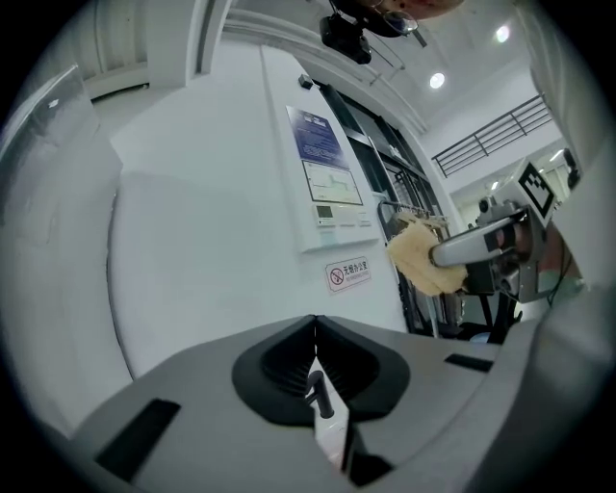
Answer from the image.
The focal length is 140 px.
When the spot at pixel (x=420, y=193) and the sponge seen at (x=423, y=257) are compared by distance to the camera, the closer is the sponge seen at (x=423, y=257).
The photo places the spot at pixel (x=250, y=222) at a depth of 17.5 inches.
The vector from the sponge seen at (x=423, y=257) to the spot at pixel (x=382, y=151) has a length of 91.4 inches.
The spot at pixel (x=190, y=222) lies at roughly 13.7 inches from the camera.
